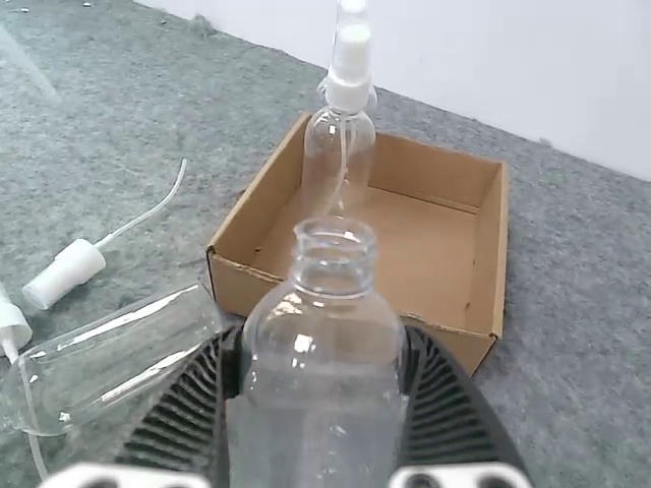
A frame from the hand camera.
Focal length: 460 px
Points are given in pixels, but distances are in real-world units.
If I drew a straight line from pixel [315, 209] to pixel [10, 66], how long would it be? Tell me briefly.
About 35.5 centimeters.
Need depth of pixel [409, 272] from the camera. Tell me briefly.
Its depth is about 31.2 centimeters.
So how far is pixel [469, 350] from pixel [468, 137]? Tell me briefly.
It's about 26.0 centimeters.
